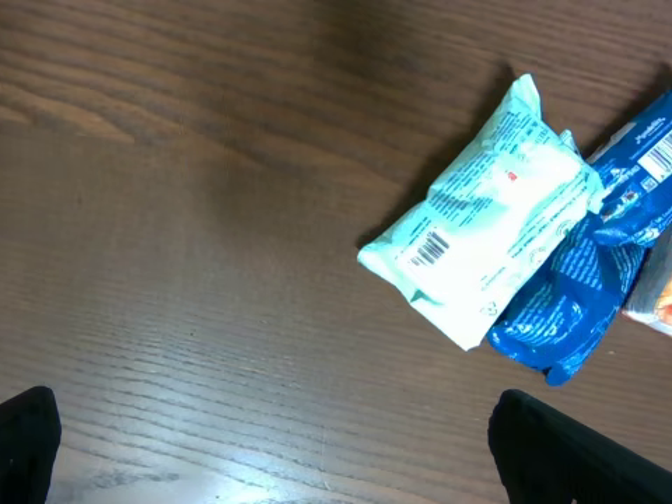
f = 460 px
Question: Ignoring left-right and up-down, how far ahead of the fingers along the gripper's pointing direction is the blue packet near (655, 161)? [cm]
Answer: 16.6 cm

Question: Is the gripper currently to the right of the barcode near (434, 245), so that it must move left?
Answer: no

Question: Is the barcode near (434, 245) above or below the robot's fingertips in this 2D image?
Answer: above

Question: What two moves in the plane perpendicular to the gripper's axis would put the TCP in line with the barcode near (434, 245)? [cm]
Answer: 8.6 cm right / 3.0 cm down

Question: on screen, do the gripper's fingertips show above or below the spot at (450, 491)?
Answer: above

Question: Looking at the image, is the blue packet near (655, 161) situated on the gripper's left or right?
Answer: right

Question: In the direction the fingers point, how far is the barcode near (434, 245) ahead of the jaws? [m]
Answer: 0.147 m

